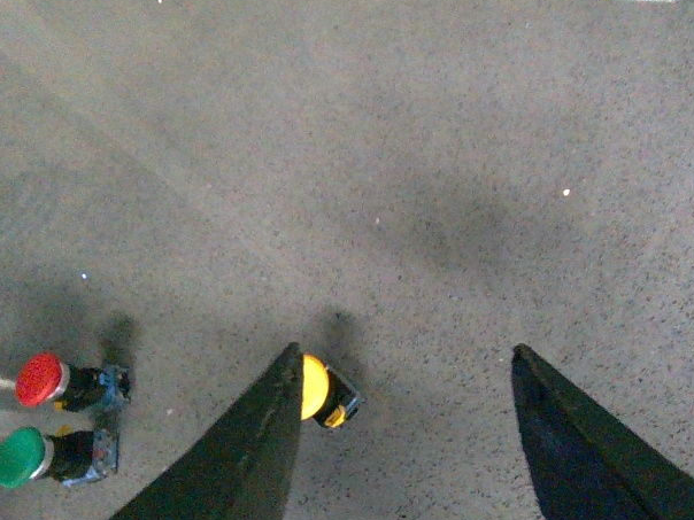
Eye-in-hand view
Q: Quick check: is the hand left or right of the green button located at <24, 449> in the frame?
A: Right.
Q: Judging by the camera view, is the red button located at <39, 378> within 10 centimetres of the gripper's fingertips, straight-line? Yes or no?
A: No.
